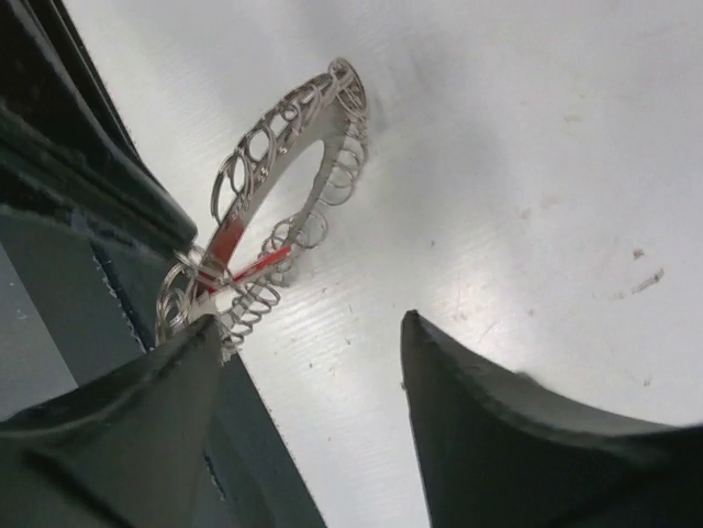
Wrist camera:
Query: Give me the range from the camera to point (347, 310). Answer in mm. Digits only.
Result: 288
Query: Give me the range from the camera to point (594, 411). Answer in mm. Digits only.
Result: 81
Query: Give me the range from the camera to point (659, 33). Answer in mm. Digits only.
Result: 239
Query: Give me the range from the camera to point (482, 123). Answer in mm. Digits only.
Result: 257
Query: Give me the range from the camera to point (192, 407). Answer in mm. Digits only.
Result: 106
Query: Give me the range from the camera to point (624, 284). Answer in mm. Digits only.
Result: 265
